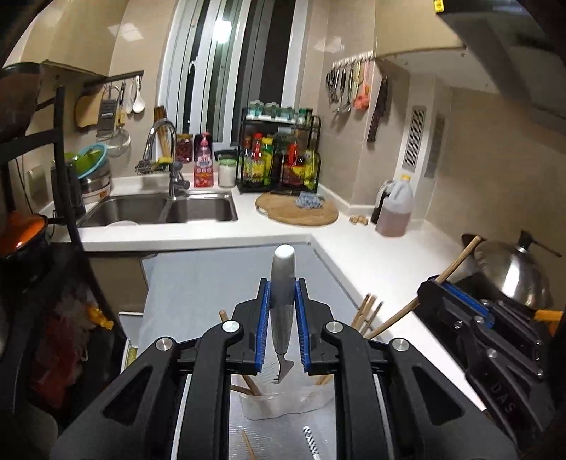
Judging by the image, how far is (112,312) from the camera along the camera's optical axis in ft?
2.06

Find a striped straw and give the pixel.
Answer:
(311, 439)

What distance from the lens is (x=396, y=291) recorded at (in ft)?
1.61

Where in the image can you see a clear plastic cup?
[283,403]

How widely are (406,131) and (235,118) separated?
0.87 meters

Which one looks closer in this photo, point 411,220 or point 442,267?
point 442,267

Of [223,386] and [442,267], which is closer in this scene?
[223,386]

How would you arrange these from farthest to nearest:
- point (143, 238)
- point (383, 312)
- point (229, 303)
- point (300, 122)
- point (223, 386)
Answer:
point (300, 122), point (143, 238), point (229, 303), point (383, 312), point (223, 386)

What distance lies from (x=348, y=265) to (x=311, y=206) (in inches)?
14.52

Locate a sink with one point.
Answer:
(159, 209)

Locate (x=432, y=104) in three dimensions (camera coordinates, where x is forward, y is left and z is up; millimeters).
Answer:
(600, -590, 497)

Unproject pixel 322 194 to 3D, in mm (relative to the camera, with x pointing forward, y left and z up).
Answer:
(1058, -194, 176)

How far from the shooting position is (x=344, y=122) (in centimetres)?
85.2

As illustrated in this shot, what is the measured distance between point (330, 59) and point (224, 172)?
0.84m

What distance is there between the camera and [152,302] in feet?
1.40

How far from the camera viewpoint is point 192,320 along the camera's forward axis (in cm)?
40.8

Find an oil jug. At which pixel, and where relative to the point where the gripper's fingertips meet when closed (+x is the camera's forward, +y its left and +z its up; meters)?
[394,209], offset (0.597, -0.411, 0.111)

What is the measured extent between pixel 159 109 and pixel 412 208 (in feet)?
4.19

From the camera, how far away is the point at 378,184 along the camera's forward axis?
0.86 metres

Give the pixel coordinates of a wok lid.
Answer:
[509, 269]

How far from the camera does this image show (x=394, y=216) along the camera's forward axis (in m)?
0.73

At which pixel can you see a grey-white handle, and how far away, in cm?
(282, 280), 10.2 cm

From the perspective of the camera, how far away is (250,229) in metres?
0.70
